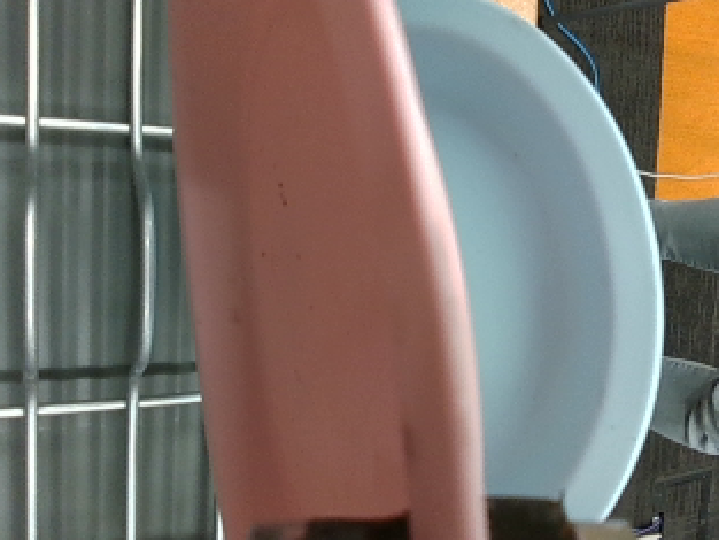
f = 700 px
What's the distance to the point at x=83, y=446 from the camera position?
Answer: Approx. 0.254m.
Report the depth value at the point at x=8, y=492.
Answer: Approx. 0.245m.
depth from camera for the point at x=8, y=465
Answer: Approx. 0.244m.
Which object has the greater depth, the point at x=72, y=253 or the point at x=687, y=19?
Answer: The point at x=687, y=19.
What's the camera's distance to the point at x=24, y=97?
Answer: Approx. 0.227m.
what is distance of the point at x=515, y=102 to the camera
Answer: Approx. 0.160m.
